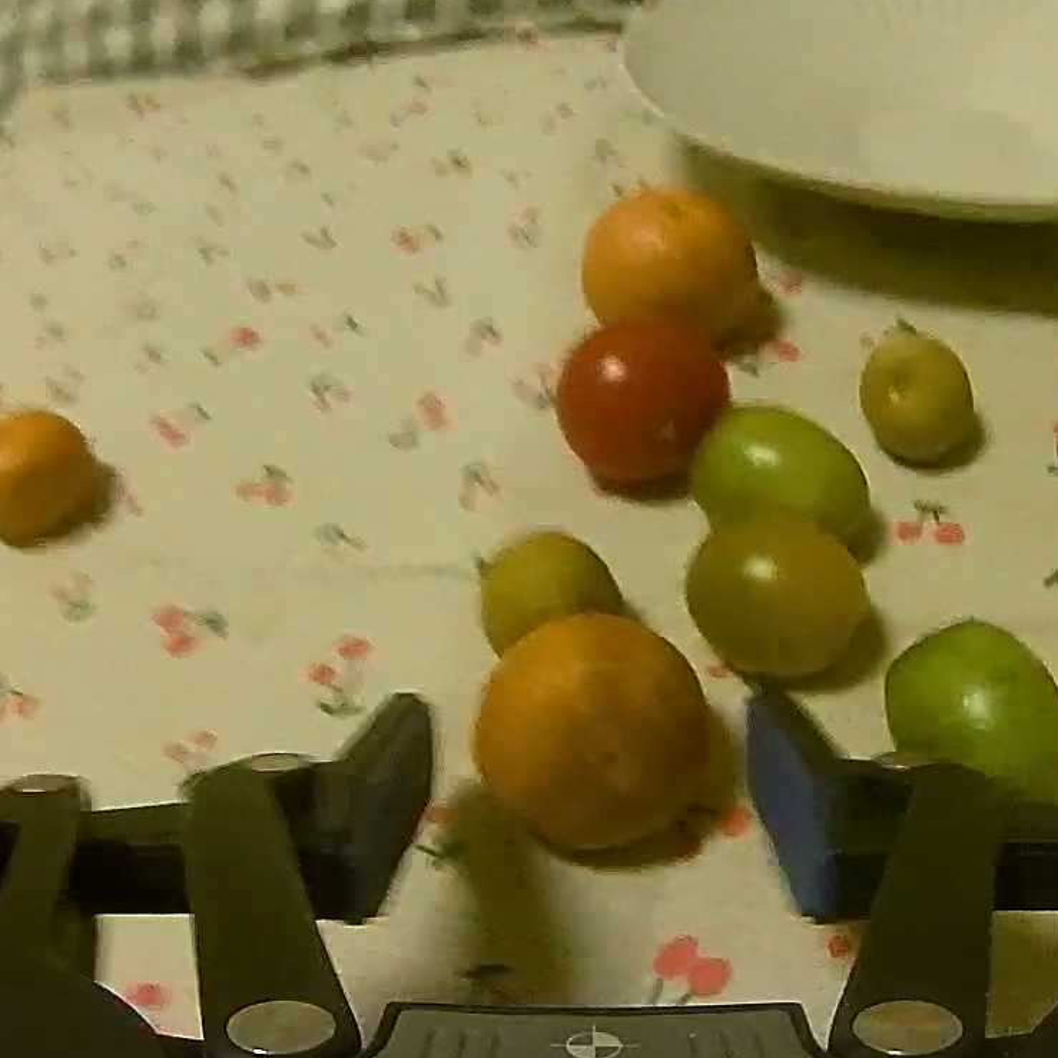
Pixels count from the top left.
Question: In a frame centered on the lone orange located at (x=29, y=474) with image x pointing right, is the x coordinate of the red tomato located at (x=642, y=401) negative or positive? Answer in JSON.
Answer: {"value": "positive"}

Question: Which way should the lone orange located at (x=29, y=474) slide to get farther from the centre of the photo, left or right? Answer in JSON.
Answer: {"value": "left"}

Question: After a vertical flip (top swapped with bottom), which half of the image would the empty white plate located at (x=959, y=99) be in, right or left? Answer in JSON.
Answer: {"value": "right"}

